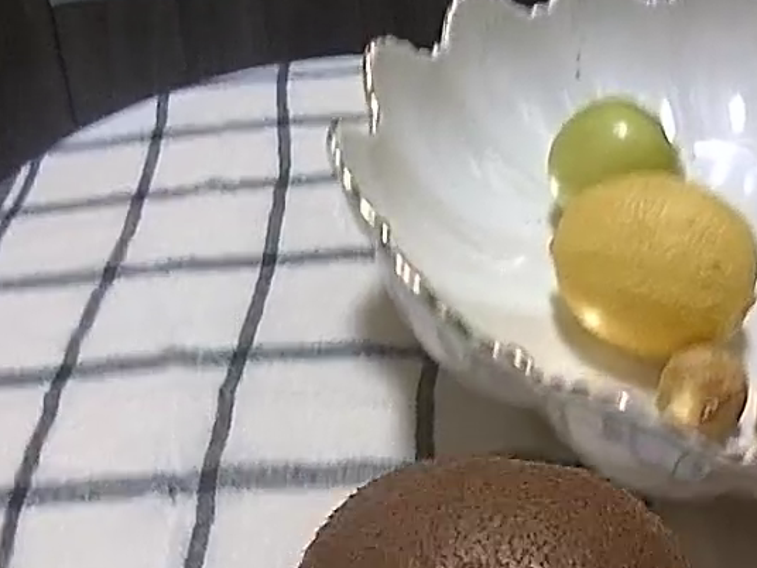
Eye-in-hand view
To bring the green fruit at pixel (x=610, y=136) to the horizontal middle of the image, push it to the left.
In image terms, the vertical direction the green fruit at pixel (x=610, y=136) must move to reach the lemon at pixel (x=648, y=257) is down.
